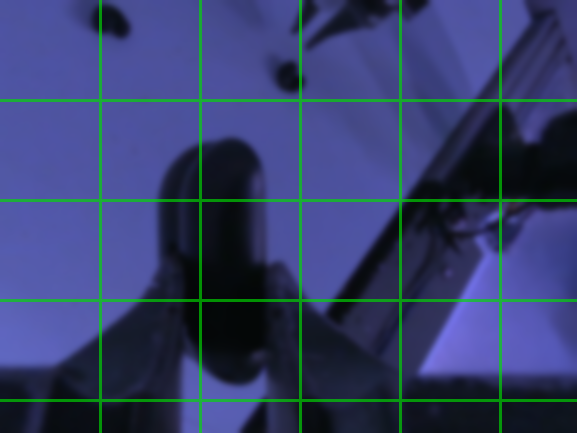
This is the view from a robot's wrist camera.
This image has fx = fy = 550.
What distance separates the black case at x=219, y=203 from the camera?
About 13.5 centimetres.
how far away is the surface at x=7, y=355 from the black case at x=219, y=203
About 25.5 centimetres.
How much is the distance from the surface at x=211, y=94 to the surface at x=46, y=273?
About 18.2 centimetres.
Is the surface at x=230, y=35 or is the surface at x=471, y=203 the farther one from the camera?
The surface at x=471, y=203.
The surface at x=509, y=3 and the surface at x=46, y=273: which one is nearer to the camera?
The surface at x=46, y=273.
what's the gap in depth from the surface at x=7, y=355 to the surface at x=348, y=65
About 20.6 centimetres.
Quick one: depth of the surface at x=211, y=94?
About 42.1 centimetres.
